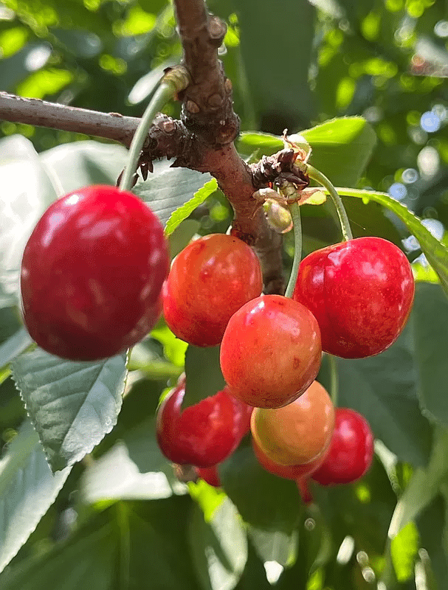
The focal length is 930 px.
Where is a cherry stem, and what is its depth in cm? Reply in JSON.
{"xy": [149, 114], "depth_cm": 13.3}
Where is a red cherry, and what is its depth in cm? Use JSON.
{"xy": [93, 274], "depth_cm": 11.6}
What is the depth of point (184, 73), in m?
0.134
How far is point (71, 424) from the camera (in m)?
0.187
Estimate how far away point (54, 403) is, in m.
0.191
